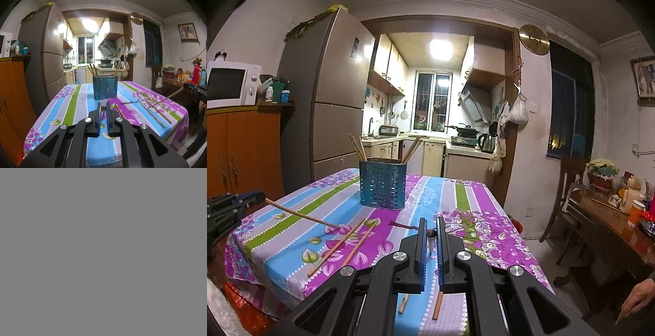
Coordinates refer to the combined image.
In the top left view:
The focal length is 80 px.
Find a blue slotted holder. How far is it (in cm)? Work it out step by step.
Position in the image: (105, 88)
Edge pixels: (93, 88), (117, 87)
Apparent span = sqrt((117 - 93)**2 + (88 - 87)**2) = 24 px
Actual span ~ 14.6 cm
Depth = focal length * actual span / apparent span = 80 * 14.6 / 24 = 48.7 cm
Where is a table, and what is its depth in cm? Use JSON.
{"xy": [80, 103], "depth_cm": 43.6}
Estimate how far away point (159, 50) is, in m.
1.73
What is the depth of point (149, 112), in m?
0.32
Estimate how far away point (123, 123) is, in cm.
6.4
